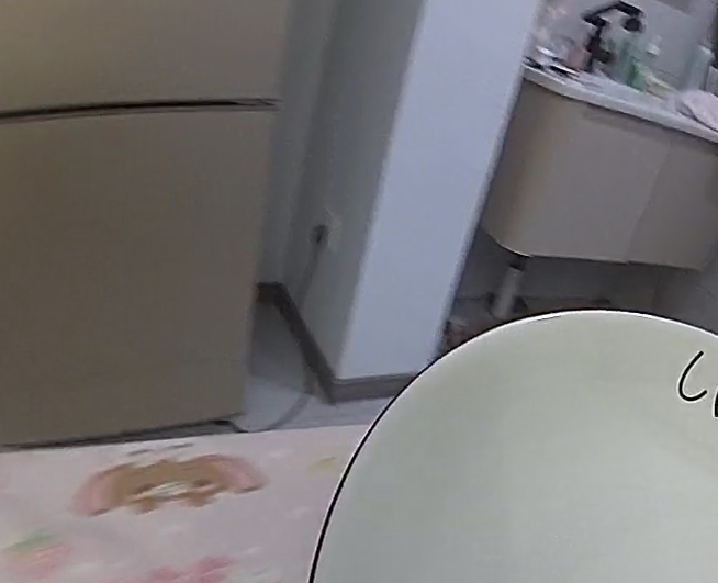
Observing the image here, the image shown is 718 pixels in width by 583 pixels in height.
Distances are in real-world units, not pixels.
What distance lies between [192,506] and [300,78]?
4.747 ft

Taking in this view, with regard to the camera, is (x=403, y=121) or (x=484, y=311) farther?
(x=484, y=311)

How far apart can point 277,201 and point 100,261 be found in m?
0.74

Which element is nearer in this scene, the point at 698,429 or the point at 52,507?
the point at 698,429

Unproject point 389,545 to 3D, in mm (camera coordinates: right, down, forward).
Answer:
(6, 47, 119)

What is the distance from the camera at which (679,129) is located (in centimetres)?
149.0

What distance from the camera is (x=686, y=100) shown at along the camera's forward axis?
166.2 cm

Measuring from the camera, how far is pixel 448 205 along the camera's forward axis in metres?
1.41

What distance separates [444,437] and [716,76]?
2198 millimetres

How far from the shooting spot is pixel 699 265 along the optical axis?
180.1 centimetres

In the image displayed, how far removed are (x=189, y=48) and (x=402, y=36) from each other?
438 mm

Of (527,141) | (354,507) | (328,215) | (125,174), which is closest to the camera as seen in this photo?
(354,507)

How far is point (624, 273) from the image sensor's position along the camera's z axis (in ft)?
7.56

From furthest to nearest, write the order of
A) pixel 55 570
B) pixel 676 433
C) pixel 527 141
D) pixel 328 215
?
pixel 328 215 → pixel 527 141 → pixel 55 570 → pixel 676 433

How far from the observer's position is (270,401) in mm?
1559

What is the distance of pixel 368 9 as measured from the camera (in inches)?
54.00

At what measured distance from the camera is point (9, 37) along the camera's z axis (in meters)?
0.86

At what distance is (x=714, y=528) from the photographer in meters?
0.15

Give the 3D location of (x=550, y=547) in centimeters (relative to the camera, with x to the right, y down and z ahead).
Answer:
(4.4, 5.7, 14.1)

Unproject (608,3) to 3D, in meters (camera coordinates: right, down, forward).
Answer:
(0.631, -0.796, 1.587)

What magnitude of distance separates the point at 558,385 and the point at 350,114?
1.36 m

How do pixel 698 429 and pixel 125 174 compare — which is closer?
pixel 698 429

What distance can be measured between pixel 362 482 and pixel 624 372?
91 mm
